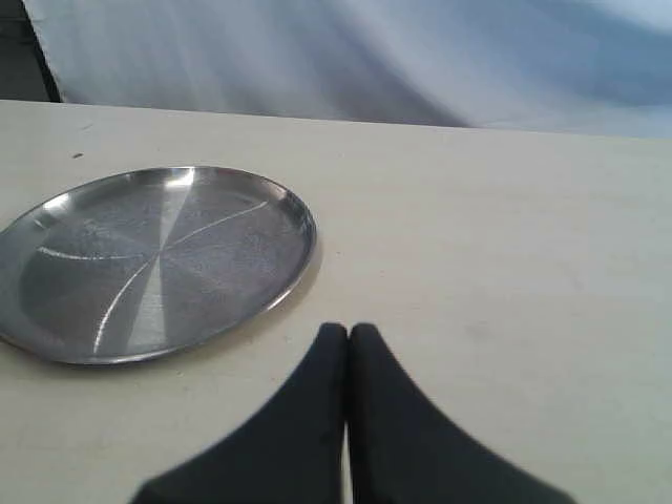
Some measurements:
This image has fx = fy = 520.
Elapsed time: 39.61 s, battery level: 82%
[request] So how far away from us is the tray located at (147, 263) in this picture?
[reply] About 0.427 m from the camera.
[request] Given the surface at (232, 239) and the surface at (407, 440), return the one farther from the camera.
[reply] Probably the surface at (232, 239).
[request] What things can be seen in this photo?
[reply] A table, a metal tray, a gripper and a pale sheet
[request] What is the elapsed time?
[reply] The elapsed time is 39.61 s.
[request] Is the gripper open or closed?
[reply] Closed
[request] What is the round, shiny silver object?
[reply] It is a metal tray.
